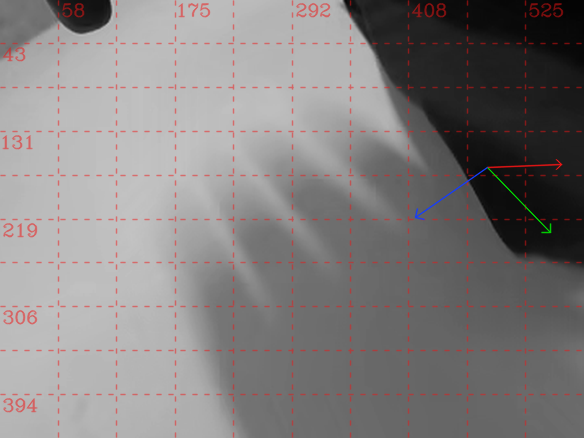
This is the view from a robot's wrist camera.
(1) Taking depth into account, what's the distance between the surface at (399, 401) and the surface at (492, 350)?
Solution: 2.8 cm
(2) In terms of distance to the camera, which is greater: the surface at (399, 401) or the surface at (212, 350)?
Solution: It's the surface at (212, 350).
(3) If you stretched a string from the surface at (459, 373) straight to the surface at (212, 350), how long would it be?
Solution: Straight line: 8.0 cm.
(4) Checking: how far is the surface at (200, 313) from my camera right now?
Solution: Roughly 22.5 cm.
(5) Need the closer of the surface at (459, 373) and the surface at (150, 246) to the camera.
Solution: The closer one is the surface at (459, 373).
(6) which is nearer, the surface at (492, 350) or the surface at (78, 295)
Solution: Closer: the surface at (492, 350)
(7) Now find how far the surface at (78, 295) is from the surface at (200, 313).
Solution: The distance is about 6.8 cm.
